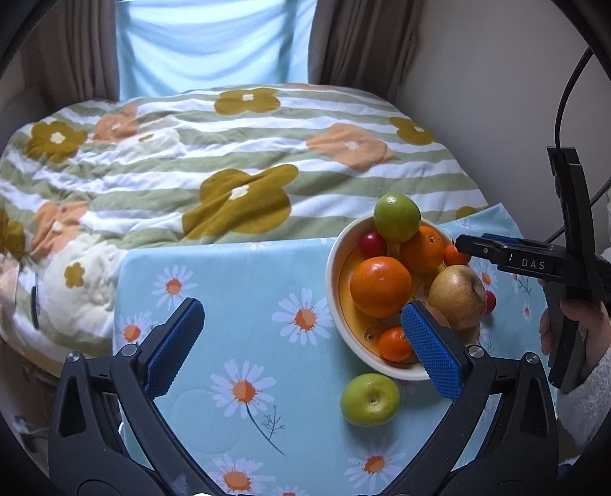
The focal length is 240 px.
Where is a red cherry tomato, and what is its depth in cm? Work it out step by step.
Position in the image: (372, 243)
Edge pixels: (359, 246), (386, 243)
Apparent size = sqrt((386 - 359)^2 + (246 - 243)^2) = 27 px
True size ≈ 3.1 cm
Depth = focal length * true size / apparent size = 240 * 3.1 / 27 = 27.6 cm
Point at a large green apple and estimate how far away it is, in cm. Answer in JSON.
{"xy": [370, 401], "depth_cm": 14.7}
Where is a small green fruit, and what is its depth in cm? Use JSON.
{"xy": [397, 218], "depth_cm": 23.0}
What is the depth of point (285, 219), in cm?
51.4
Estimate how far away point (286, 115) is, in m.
0.79
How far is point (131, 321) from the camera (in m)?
0.19
